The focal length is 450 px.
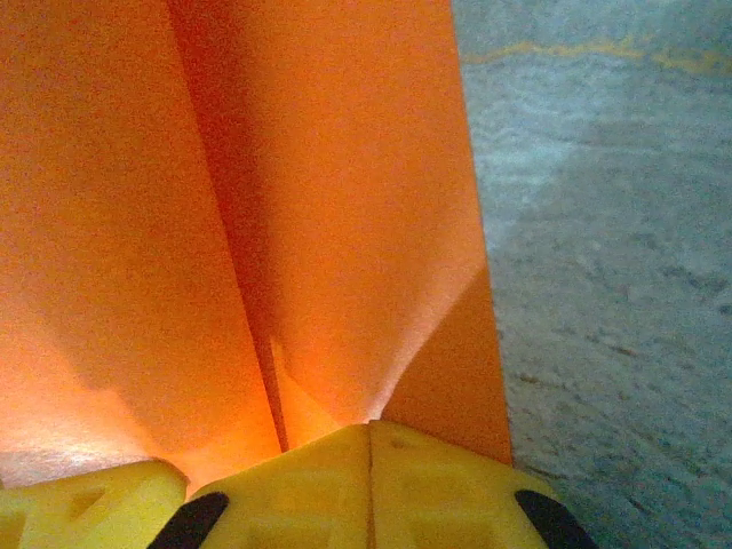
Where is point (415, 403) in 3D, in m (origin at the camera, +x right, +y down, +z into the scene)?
(0.009, 0.023, 0.082)

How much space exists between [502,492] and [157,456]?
0.075 meters

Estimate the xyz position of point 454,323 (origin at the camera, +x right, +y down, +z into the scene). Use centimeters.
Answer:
(1.3, 0.7, 6.9)

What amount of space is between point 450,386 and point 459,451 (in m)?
0.012

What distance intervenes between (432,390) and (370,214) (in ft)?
0.106

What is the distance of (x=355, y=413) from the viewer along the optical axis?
9.6 cm

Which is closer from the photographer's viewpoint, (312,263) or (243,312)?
(312,263)

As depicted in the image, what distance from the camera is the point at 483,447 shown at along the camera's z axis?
0.075m

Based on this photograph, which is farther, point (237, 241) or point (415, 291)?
point (237, 241)

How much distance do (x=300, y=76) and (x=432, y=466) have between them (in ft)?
0.215

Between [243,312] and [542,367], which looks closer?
[542,367]

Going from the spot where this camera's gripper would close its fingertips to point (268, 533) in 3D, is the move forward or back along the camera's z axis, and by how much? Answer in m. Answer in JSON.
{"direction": "back", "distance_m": 0.034}

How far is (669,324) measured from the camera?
4.9cm

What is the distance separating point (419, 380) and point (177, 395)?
5.9 centimetres

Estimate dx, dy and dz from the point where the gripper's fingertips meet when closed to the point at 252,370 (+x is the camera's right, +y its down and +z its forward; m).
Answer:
(-0.031, -0.011, 0.022)

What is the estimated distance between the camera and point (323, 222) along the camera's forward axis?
80mm

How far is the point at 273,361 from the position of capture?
11.1 cm

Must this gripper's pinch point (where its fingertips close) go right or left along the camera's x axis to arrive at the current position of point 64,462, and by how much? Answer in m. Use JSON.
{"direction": "left", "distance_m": 0.061}

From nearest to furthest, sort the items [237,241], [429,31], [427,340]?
[429,31]
[427,340]
[237,241]

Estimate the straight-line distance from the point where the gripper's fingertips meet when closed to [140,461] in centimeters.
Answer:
5.1

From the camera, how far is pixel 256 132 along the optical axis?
82 millimetres

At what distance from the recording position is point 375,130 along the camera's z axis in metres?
0.064

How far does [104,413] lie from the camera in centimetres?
9.3

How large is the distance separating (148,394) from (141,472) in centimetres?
1.6

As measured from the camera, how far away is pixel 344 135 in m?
0.069

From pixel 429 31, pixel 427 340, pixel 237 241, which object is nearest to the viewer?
pixel 429 31

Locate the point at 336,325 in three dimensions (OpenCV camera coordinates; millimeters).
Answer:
(-6, 10, 89)
